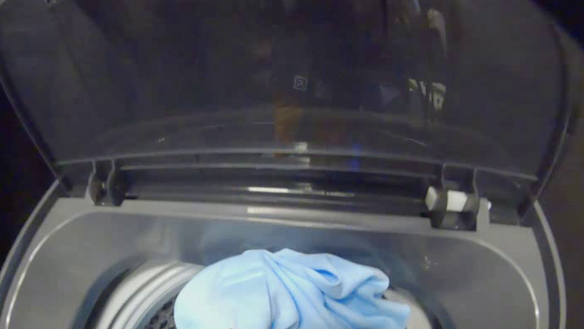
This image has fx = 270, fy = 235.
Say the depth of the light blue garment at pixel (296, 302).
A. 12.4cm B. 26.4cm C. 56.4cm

A.

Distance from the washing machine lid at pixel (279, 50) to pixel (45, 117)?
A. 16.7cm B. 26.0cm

A.

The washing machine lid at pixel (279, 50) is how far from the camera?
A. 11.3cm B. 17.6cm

A.

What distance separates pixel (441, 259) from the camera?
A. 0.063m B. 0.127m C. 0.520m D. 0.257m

B.

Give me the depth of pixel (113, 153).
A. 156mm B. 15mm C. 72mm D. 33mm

A.

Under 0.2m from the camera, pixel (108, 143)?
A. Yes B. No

A.

